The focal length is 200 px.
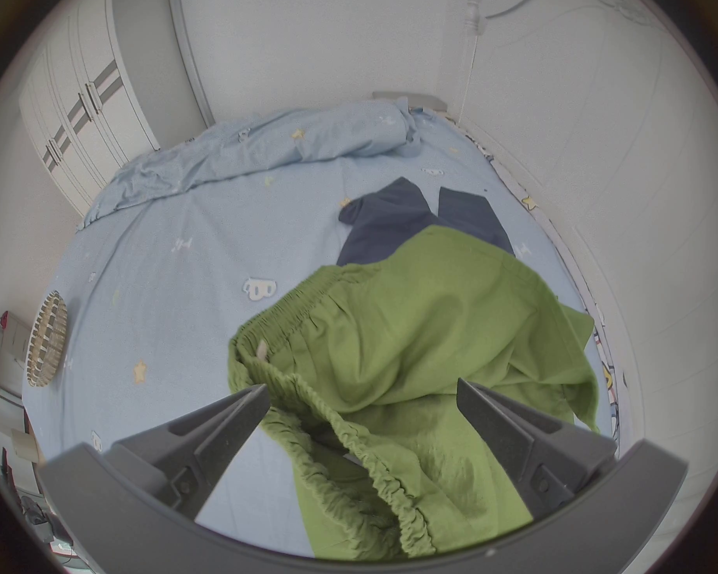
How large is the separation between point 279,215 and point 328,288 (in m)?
0.22

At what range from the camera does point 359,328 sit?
0.541 ft

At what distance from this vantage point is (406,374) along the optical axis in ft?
0.51

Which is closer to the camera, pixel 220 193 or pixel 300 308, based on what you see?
pixel 300 308

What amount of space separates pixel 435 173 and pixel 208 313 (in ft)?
1.64

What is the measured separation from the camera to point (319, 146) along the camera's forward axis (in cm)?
41.0

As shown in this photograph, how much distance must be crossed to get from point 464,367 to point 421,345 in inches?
1.66

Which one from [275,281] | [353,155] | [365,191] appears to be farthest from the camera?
[353,155]

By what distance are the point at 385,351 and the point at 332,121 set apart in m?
0.54

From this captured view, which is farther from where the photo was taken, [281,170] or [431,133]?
[431,133]

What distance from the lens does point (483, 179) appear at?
1.284 feet

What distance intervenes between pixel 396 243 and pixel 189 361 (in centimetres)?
32.0

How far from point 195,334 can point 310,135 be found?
18.56 inches

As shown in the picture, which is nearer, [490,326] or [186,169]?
[490,326]

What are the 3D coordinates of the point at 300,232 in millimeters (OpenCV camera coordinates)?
(-92, -86, 308)

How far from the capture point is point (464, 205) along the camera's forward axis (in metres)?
0.33

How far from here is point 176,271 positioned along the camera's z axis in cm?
27.8

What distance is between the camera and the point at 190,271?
277 millimetres

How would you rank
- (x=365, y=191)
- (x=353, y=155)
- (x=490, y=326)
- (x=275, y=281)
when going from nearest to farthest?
(x=490, y=326)
(x=275, y=281)
(x=365, y=191)
(x=353, y=155)

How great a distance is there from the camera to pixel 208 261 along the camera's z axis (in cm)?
28.6

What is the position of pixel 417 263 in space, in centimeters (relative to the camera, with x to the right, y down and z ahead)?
(5.1, -2.0, 17.2)

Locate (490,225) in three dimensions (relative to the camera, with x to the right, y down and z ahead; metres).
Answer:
(0.220, -0.102, 0.295)

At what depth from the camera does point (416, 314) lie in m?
0.15
